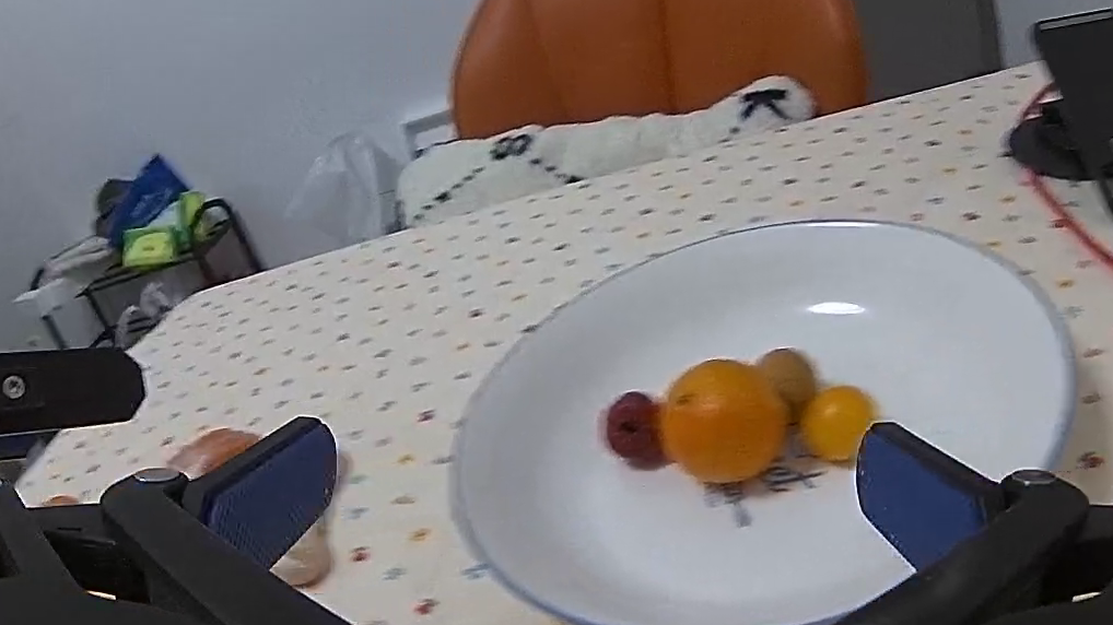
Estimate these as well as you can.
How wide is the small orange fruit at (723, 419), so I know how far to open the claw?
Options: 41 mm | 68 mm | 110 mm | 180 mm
41 mm
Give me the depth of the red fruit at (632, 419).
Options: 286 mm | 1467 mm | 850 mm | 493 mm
286 mm
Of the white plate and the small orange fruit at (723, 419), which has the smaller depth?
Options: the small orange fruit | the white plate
the small orange fruit
